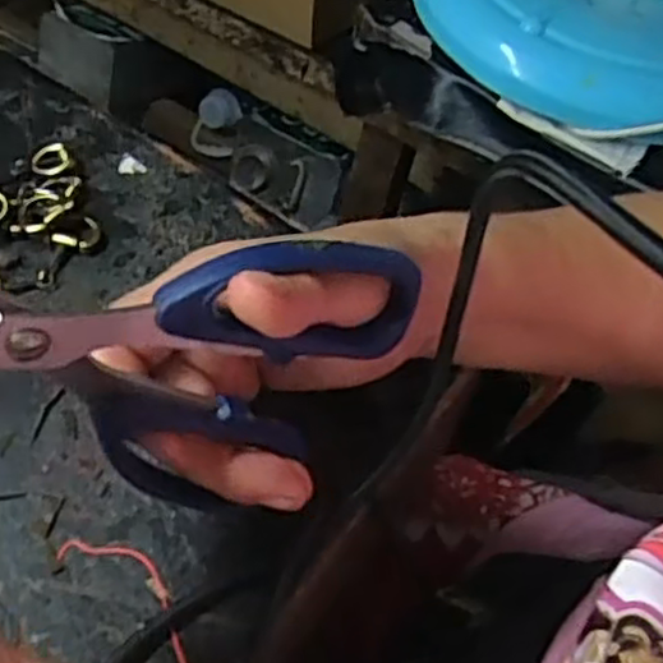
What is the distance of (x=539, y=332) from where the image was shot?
13.42 inches

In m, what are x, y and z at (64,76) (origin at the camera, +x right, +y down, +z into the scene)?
(-0.381, -0.363, 1.170)

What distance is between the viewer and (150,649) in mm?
275

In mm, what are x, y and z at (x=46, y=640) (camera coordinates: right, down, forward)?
(-88, 94, 272)

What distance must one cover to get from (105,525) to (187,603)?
1.50 inches

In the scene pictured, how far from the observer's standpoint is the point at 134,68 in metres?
1.129

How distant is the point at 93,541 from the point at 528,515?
12.08 inches

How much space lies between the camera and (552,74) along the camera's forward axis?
602mm

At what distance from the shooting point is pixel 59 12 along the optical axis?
1.131 m

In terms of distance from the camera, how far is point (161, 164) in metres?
0.402

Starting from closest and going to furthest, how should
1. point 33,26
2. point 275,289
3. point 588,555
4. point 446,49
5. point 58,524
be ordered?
point 275,289 → point 58,524 → point 588,555 → point 446,49 → point 33,26

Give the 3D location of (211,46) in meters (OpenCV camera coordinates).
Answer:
(-0.145, -0.345, 1.008)

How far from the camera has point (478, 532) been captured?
0.528 meters

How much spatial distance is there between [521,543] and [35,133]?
34.0cm

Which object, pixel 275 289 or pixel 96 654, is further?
pixel 96 654

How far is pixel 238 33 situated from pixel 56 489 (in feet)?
2.587

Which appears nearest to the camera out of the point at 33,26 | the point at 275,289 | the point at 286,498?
the point at 275,289

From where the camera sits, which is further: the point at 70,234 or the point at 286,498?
the point at 70,234

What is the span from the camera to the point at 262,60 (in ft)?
3.200

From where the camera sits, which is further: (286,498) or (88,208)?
(88,208)

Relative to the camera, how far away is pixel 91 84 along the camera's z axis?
3.778 ft

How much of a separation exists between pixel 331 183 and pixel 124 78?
1.188ft

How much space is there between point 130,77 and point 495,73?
681 millimetres
